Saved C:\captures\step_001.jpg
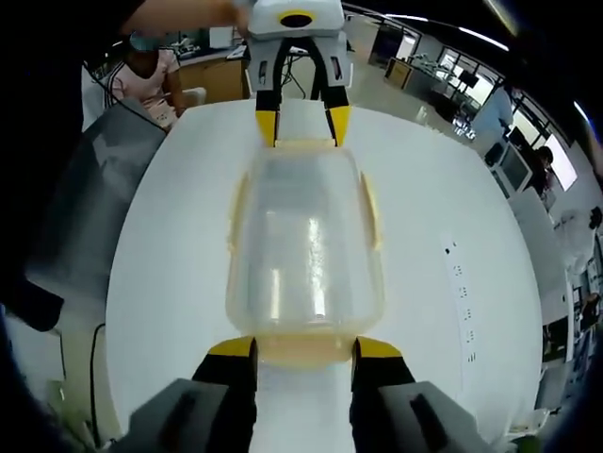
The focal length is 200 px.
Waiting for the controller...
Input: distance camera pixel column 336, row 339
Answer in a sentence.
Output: The picture puts pixel column 336, row 339 at a depth of 105 millimeters.
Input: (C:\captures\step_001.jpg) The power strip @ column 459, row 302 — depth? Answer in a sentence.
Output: In camera coordinates, the power strip @ column 459, row 302 has a depth of 257 millimeters.
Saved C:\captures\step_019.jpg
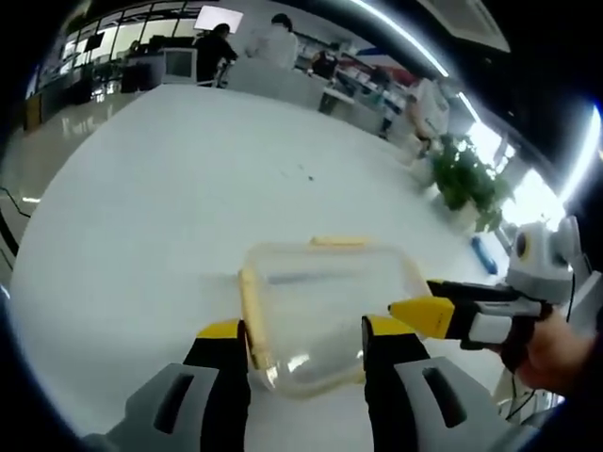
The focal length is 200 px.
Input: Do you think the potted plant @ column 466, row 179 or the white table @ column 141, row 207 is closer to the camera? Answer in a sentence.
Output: Of the potted plant @ column 466, row 179 and the white table @ column 141, row 207, the shallower in depth is the white table.
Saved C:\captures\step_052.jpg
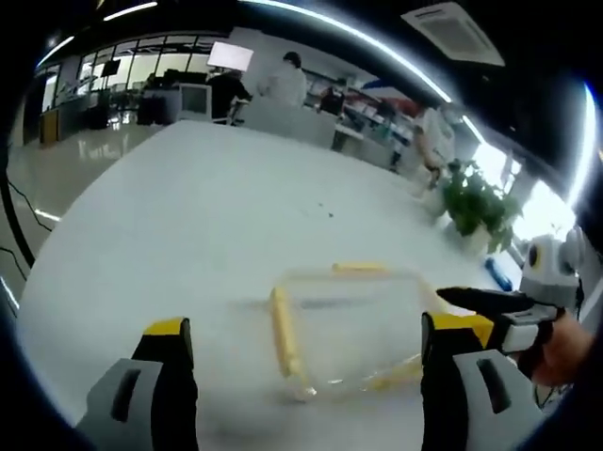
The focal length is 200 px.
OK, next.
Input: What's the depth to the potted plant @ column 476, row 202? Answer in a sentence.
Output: Along the camera's viewing axis, the potted plant @ column 476, row 202 is 472 millimeters out.
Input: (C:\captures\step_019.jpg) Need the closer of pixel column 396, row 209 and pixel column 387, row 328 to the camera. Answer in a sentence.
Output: Between pixel column 396, row 209 and pixel column 387, row 328, the lens is nearest to pixel column 387, row 328.
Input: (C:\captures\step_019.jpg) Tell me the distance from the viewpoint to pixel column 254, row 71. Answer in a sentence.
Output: The depth at pixel column 254, row 71 is 602 millimeters.
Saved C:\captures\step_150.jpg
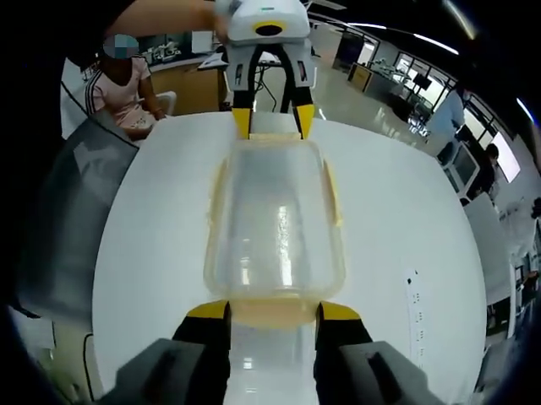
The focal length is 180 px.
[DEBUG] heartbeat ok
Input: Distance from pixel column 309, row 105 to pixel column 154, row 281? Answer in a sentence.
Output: The real-world distance between pixel column 154, row 281 and pixel column 309, row 105 is approximately 309 millimeters.
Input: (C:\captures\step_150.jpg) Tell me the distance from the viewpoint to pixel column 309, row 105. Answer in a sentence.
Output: Pixel column 309, row 105 appears at a camera distance of 168 millimeters.
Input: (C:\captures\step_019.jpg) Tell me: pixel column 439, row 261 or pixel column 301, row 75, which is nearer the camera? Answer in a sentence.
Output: Of the two, pixel column 439, row 261 and pixel column 301, row 75, the one nearest the camera is pixel column 439, row 261.
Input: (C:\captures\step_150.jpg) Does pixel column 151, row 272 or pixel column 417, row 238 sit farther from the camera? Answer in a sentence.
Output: Between pixel column 151, row 272 and pixel column 417, row 238, the one lying at greater depth is pixel column 417, row 238.
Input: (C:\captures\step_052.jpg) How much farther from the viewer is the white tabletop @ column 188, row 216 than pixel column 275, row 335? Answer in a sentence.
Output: The distance from the camera to the white tabletop @ column 188, row 216 exceeds that to pixel column 275, row 335 by 84 millimeters.
